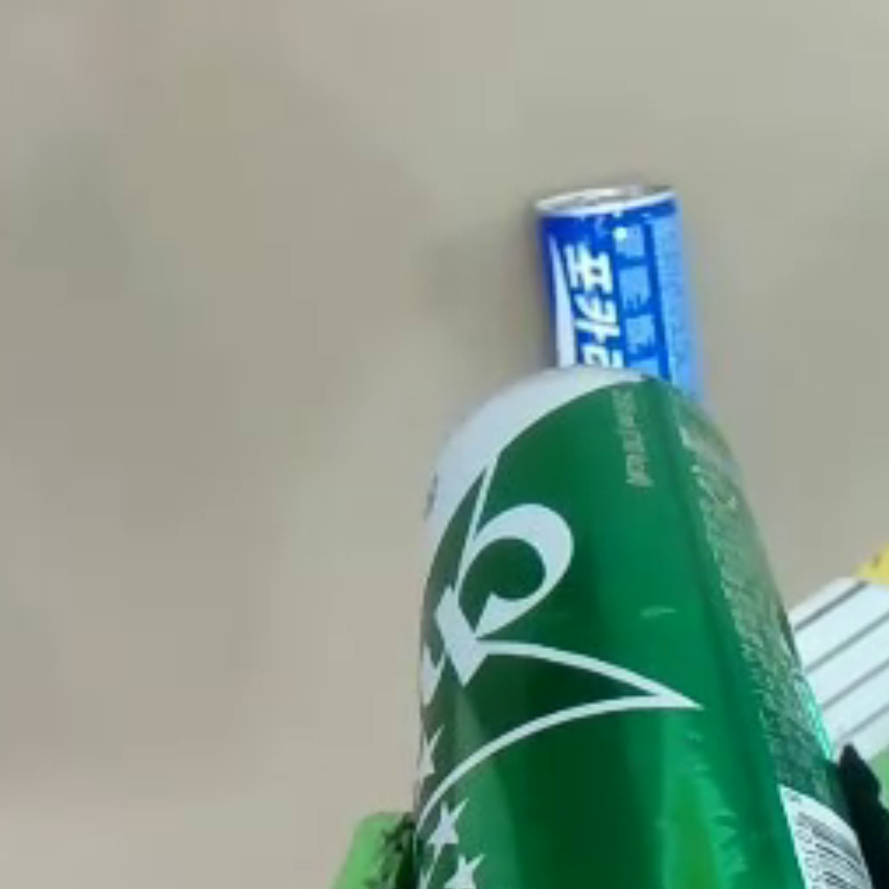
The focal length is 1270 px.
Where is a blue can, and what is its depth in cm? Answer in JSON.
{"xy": [614, 264], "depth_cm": 44.3}
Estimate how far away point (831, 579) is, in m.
0.571
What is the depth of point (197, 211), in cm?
43.5
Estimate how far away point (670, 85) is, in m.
0.483
